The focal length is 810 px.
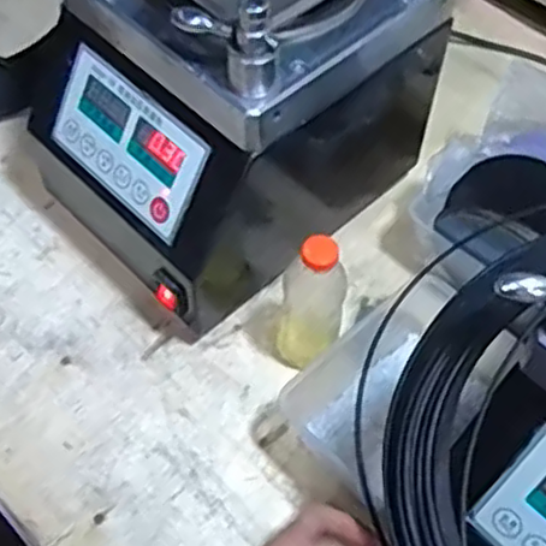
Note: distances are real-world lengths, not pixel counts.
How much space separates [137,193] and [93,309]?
13.7cm

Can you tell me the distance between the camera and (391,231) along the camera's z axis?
0.773 meters

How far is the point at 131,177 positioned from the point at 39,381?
0.626ft

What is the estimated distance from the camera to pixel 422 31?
62.4 centimetres

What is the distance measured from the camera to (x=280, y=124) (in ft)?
1.815

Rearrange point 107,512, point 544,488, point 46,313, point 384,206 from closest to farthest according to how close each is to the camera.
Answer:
point 544,488, point 107,512, point 46,313, point 384,206

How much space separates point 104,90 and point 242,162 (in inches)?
5.81

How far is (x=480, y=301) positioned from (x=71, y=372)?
0.375 m

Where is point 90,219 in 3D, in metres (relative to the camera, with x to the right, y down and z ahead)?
(-0.173, -0.051, 0.775)

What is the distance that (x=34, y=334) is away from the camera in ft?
2.305

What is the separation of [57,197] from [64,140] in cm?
10.3

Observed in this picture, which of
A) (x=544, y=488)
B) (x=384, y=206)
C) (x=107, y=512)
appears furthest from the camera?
(x=384, y=206)

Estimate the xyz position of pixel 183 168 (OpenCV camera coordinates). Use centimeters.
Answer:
(-6.5, -7.6, 59.3)

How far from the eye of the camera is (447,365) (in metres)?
0.463

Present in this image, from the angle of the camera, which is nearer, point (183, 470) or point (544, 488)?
point (544, 488)

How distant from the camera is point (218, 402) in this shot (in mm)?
672

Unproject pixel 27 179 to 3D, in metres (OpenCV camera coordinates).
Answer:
(-0.233, -0.088, 0.771)

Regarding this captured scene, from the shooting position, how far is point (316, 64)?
1.843ft

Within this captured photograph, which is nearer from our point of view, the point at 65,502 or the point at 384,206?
the point at 65,502

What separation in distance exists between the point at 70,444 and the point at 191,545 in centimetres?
12.9

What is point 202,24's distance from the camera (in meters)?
0.524

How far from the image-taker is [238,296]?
28.46 inches
